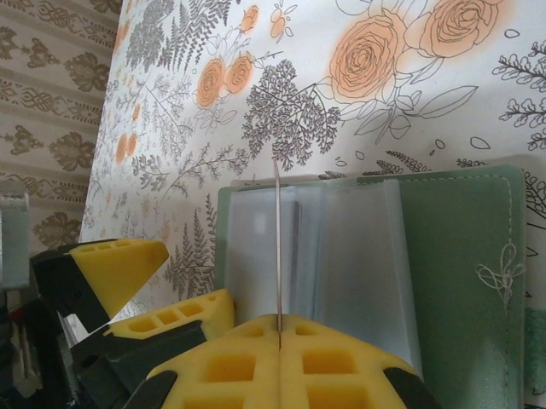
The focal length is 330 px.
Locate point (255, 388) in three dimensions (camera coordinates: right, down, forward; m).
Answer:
(-0.003, 0.032, 0.058)

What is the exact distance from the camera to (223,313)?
0.165 meters

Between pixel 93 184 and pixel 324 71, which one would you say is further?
pixel 93 184

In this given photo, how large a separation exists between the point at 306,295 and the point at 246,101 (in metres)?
0.133

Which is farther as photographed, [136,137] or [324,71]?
[136,137]

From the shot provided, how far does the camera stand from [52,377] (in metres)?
0.149

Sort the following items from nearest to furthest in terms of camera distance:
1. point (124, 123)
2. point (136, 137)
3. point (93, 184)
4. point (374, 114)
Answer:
point (374, 114)
point (136, 137)
point (124, 123)
point (93, 184)

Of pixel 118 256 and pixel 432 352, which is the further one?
pixel 118 256

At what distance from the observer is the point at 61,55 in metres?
0.548

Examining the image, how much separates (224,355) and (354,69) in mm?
137

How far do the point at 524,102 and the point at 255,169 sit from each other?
0.444ft

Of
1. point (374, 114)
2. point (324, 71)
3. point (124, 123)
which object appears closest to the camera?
point (374, 114)

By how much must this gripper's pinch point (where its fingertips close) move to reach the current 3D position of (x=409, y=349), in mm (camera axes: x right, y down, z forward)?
(42, 12, 14)

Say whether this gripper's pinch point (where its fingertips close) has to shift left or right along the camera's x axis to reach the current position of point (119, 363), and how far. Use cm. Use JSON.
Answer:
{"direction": "left", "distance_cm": 5.9}

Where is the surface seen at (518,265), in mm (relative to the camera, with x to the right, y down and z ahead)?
(72, 18, 98)

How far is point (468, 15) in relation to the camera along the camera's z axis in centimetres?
11.9

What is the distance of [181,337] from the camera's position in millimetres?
138

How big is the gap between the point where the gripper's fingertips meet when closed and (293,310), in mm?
59

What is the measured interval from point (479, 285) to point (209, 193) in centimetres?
18.0

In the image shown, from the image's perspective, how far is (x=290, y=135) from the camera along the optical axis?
0.183 m

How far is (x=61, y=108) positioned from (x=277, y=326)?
2.058 ft

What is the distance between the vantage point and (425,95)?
5.03 inches

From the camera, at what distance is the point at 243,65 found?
9.05 inches

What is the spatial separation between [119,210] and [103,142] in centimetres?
15.7

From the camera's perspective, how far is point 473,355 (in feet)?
0.339

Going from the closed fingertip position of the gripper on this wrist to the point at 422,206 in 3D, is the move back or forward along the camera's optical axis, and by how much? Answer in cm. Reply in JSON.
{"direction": "forward", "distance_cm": 2.8}

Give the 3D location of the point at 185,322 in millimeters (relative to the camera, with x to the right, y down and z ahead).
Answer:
(-40, 52, 146)
